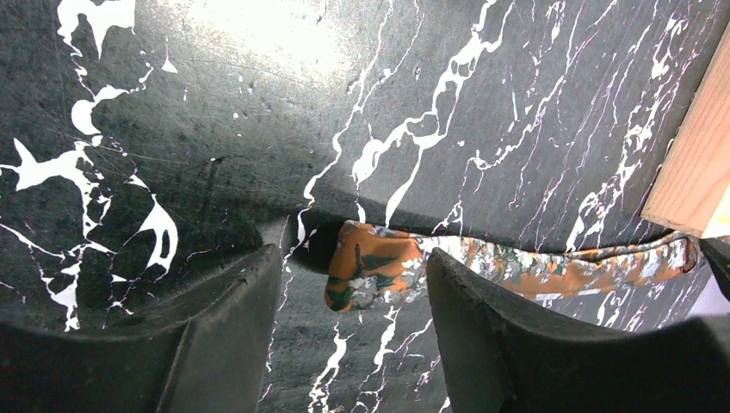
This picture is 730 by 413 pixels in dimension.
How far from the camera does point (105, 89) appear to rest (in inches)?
4.28

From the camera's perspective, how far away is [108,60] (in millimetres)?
107

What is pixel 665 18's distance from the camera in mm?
252

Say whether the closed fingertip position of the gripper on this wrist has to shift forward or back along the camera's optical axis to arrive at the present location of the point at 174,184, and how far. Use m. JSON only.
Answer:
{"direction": "back", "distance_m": 0.021}

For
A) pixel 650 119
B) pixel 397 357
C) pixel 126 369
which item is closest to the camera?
pixel 126 369

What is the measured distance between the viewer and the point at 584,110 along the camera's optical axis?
0.796 ft

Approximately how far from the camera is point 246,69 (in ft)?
0.42

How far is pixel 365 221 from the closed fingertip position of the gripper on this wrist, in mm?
33

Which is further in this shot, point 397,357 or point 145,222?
point 397,357

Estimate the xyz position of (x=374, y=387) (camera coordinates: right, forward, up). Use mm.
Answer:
(11, 234, -112)

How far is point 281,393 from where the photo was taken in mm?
193

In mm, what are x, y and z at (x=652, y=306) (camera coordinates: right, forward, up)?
(399, 498, -131)

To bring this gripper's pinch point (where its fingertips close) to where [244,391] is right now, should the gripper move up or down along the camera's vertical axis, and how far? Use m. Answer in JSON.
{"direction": "down", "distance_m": 0.033}

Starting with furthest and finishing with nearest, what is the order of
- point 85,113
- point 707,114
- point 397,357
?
point 707,114, point 397,357, point 85,113

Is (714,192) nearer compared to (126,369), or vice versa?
(126,369)

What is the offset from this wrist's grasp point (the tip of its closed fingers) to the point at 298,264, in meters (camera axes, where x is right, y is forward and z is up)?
(-0.025, 0.019, -0.007)

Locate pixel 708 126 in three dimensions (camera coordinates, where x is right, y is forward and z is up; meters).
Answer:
(0.300, 0.314, 0.071)

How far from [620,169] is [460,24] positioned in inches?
8.68

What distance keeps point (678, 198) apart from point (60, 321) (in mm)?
444

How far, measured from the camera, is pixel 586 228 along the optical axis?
307mm

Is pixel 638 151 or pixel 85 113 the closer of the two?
pixel 85 113

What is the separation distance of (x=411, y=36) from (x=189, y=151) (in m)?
0.10

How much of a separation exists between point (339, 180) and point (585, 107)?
0.18m

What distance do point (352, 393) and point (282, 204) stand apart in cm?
13.7

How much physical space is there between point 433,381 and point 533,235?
0.13m

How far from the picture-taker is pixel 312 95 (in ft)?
0.47

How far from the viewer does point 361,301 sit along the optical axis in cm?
16.0
